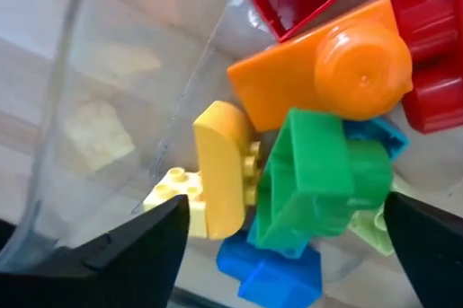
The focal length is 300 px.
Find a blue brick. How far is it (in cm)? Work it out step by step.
Location: (272, 264)
Edges: (217, 263), (322, 288)
Size in the image = √((322 - 217)² + (288 - 263)²) = 108 px
True size ≈ 6.0 cm
Distance = focal length · true size / size in the image = 300 · 6.0 / 108 = 16.7 cm
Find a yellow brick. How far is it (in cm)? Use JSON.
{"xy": [220, 168], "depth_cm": 13.2}
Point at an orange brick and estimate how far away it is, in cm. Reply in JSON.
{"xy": [326, 74], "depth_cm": 8.4}
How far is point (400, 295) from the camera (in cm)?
20.2
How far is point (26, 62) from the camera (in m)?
0.157
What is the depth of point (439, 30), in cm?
9.6
